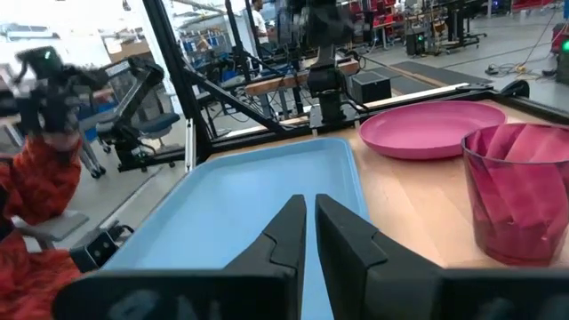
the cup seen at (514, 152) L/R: right
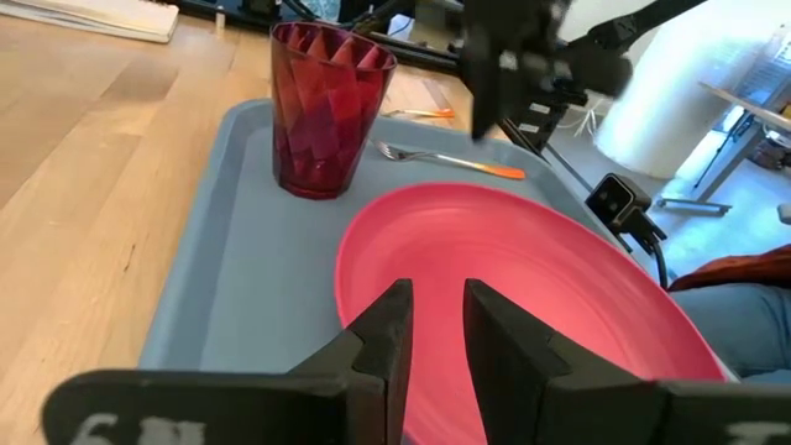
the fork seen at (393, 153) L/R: left
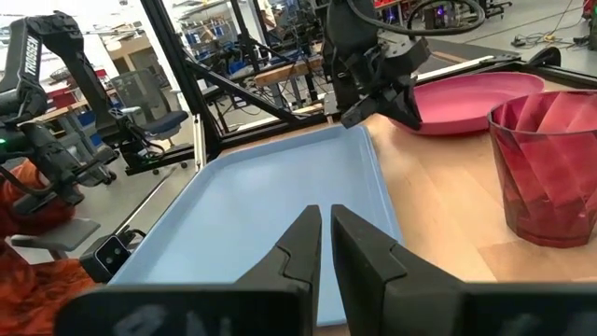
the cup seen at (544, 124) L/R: right
